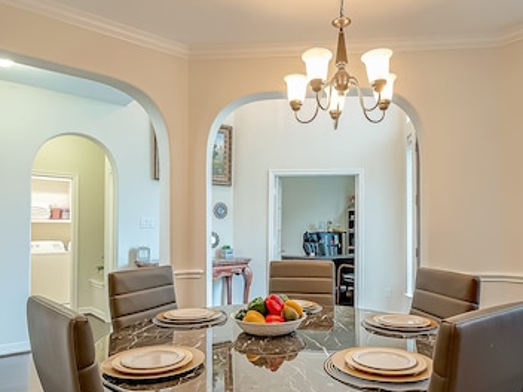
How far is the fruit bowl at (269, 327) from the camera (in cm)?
160.2
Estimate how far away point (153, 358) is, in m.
1.33
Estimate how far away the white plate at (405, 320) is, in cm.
181.5
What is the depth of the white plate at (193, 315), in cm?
194.7
